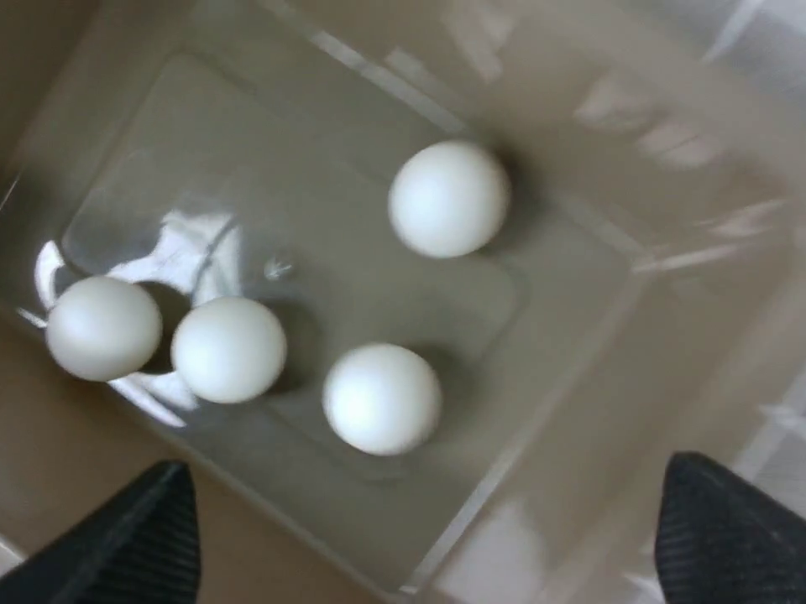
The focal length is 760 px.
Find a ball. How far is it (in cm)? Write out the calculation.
Pixel: (104, 320)
Edge pixels: (94, 380), (113, 278)
Size in the image = √((113 − 94)² + (380 − 278)²) = 104 px
Actual size ≈ 3.9 cm
Depth = focal length × actual size ÷ size in the image = 760 × 3.9 ÷ 104 = 28.5 cm
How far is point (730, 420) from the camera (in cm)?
19.9
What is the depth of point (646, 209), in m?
0.27
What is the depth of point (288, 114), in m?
0.30
